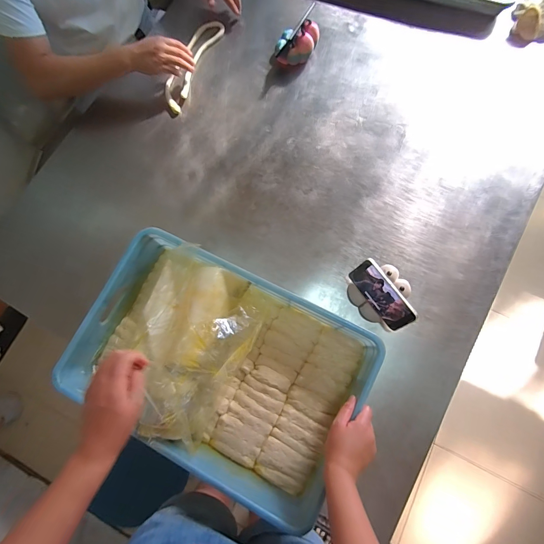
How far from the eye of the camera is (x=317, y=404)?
1.967 feet

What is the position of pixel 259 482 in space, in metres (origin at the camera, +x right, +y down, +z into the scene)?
(-0.023, 0.391, 0.566)

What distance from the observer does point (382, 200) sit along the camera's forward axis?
742mm

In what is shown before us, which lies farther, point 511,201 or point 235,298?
point 511,201

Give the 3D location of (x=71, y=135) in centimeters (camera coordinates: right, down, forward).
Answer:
(-50.6, -34.6, 77.3)

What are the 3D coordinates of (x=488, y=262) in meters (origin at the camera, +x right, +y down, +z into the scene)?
(0.497, -0.022, 0.701)

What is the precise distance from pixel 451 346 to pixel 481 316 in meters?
0.100

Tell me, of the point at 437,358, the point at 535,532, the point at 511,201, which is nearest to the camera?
the point at 437,358

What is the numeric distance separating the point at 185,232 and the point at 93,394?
424 millimetres

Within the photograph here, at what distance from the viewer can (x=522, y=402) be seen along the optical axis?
46.58 inches

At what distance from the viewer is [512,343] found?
4.104 ft

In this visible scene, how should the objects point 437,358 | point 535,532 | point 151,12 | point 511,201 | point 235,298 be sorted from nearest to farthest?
point 235,298, point 437,358, point 511,201, point 151,12, point 535,532

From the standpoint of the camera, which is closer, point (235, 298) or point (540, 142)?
point (235, 298)

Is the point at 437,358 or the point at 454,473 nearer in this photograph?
the point at 437,358

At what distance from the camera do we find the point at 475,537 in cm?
118.3

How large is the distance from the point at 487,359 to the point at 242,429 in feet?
3.877

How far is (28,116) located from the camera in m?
1.024

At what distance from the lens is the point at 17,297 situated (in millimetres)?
759

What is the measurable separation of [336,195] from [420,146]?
250mm

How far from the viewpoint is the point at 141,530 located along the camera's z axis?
1.624ft

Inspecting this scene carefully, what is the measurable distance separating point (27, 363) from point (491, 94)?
1.884m

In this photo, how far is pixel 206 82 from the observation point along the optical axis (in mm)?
837

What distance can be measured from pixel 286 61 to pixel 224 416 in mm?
903
